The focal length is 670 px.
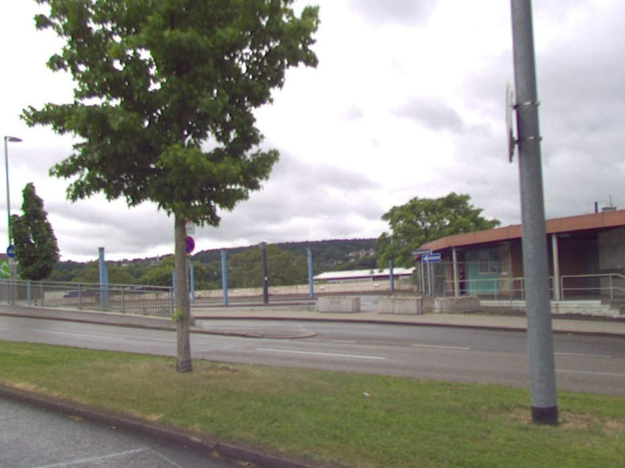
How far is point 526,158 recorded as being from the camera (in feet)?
20.2

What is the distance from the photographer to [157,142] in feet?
28.3

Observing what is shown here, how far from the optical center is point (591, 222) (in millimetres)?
23924

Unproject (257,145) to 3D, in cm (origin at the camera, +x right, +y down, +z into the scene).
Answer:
(-78, -121, 944)

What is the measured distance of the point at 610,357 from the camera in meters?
14.5

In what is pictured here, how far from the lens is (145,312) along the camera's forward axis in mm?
22494

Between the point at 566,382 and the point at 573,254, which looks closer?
the point at 566,382

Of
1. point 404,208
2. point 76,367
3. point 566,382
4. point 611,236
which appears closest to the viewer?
point 76,367

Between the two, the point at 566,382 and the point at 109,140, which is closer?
the point at 109,140

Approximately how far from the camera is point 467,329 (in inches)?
861

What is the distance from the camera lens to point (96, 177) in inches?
349

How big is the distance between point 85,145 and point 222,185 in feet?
6.99

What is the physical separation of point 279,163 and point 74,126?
8.72ft

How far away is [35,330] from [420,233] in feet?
144

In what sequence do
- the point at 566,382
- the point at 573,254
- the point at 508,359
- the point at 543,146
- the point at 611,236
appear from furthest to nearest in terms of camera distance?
the point at 573,254
the point at 611,236
the point at 508,359
the point at 566,382
the point at 543,146

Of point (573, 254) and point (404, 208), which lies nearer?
point (573, 254)

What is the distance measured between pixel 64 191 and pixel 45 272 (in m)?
20.0

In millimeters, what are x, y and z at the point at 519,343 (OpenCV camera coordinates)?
(5432, 2821, 17691)

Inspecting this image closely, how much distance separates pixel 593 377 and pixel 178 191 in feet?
24.5

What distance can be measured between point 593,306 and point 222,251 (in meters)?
33.8

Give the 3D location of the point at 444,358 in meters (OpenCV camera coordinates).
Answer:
(2.72, 2.50, 13.76)

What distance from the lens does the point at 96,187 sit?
8.94 m

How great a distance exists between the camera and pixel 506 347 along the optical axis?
16.6m
